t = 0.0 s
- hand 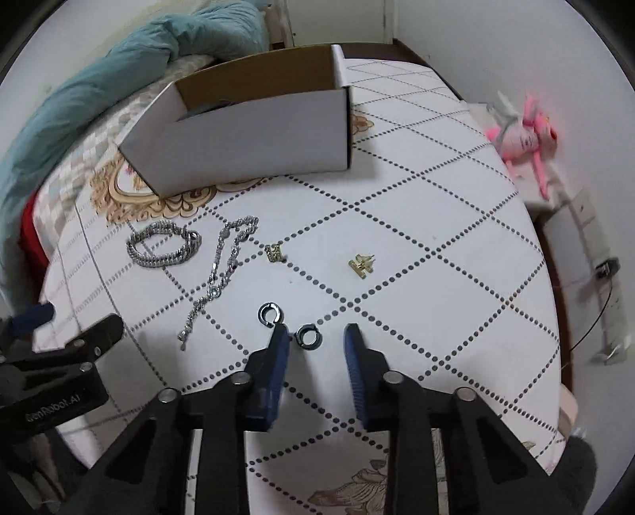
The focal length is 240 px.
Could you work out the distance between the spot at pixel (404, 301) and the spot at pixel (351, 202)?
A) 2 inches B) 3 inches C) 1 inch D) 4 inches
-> B)
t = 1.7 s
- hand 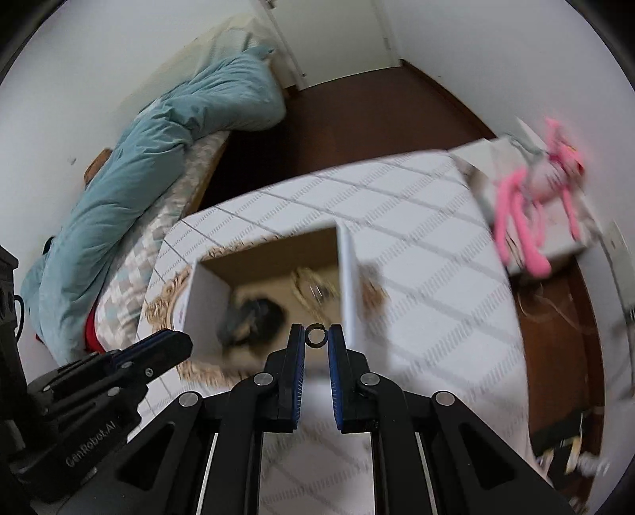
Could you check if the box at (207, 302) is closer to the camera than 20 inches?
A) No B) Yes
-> B)
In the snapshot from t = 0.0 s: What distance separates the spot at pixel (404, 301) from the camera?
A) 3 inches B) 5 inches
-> B)
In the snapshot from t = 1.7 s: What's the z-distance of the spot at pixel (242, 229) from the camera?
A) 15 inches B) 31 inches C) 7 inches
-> A)
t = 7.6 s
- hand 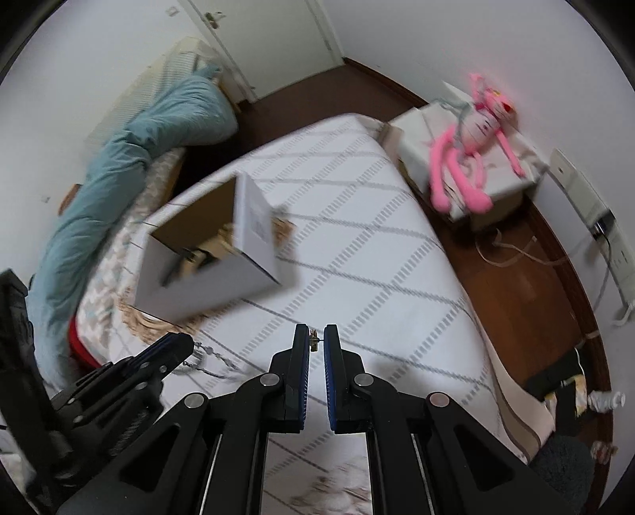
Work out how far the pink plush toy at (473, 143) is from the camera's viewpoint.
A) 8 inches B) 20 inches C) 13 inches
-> B)
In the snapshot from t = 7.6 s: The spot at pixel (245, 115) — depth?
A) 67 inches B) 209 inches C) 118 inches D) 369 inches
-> A)
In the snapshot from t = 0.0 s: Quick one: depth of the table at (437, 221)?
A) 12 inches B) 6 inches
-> B)
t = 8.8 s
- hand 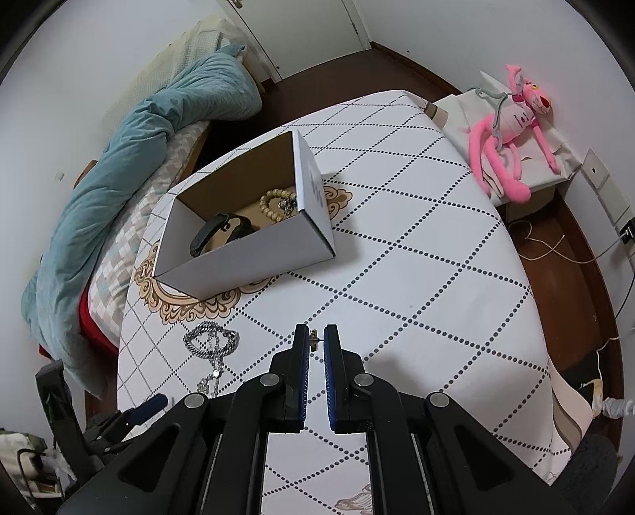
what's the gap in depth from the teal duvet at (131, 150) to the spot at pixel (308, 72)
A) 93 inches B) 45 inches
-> B)
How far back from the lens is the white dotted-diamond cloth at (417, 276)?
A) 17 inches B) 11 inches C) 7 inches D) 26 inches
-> C)
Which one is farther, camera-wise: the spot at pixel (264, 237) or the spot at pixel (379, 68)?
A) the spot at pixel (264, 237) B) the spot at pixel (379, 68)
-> B)
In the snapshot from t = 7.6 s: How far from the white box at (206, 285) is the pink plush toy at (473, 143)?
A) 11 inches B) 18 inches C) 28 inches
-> C)
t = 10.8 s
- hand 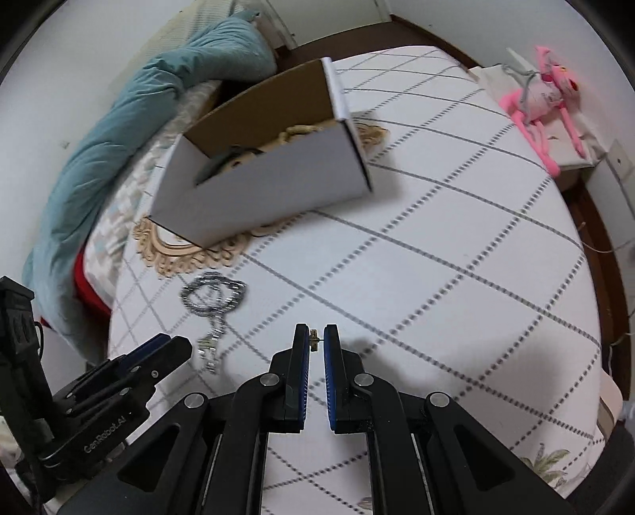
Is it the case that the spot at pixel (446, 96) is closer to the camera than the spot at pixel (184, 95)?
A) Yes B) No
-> A)
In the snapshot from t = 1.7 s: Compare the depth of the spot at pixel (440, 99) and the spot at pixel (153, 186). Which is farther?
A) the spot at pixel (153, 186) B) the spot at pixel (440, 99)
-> B)
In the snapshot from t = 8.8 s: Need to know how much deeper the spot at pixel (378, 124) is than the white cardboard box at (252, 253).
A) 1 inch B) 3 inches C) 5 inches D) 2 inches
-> B)
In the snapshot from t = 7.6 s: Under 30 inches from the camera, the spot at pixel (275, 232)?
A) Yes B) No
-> A)
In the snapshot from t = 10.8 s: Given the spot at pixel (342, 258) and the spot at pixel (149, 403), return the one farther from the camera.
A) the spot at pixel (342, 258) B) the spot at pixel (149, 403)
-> B)
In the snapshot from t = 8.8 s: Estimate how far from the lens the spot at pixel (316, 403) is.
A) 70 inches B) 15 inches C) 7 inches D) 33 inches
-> C)
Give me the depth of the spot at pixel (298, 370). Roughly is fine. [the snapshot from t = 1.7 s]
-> 3 inches
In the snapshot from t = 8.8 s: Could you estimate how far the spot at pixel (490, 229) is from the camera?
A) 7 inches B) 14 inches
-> A)
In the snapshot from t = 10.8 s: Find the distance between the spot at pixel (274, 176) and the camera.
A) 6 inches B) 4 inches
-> A)
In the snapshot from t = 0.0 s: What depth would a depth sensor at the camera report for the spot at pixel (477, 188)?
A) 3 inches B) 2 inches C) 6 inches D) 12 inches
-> C)
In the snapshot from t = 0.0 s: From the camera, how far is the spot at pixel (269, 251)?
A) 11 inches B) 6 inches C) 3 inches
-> B)
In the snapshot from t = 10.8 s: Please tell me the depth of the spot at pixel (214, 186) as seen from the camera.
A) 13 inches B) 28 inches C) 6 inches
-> C)
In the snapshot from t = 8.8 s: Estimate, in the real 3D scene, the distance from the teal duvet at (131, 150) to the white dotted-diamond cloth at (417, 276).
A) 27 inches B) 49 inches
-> A)
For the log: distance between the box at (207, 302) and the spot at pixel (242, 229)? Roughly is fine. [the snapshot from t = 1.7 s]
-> 6 inches
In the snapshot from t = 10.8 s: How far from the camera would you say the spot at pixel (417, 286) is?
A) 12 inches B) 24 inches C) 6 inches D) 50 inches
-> C)
